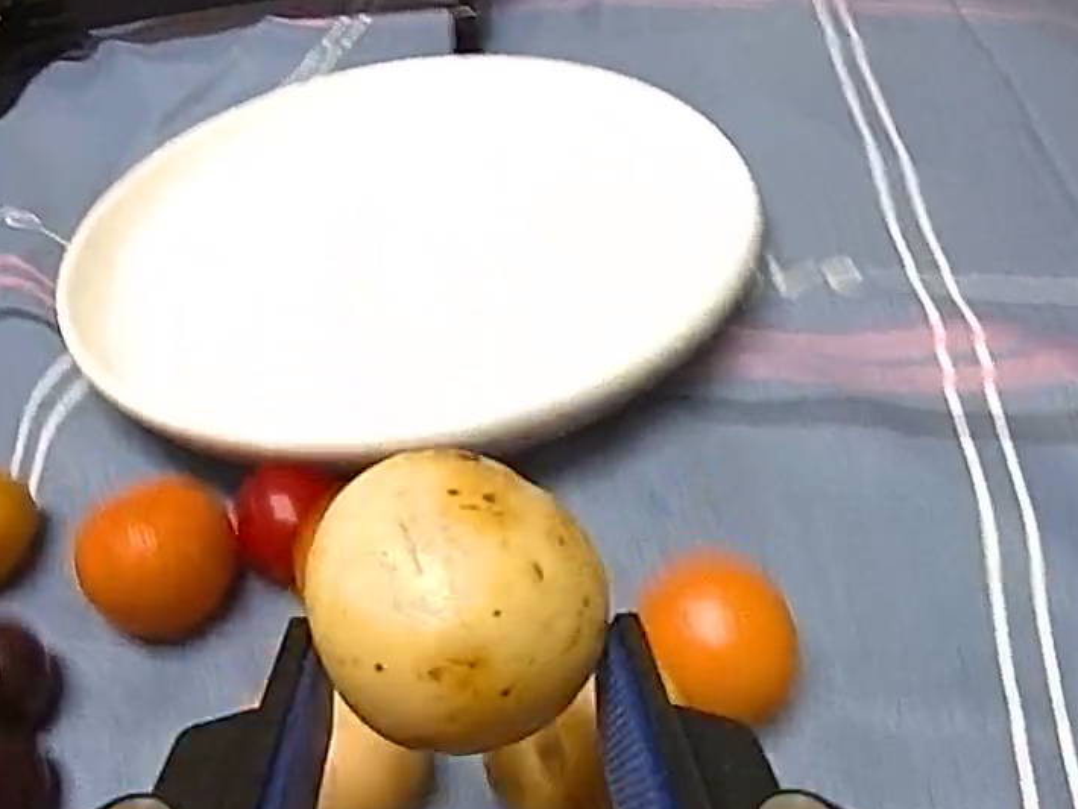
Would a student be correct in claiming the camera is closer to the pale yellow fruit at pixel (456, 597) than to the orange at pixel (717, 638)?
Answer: yes
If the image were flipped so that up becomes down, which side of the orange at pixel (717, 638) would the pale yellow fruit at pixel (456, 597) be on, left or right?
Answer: left
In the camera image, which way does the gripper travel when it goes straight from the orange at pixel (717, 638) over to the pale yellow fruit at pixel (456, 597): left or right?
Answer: left
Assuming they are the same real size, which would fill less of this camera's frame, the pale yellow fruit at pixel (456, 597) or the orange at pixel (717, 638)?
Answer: the orange
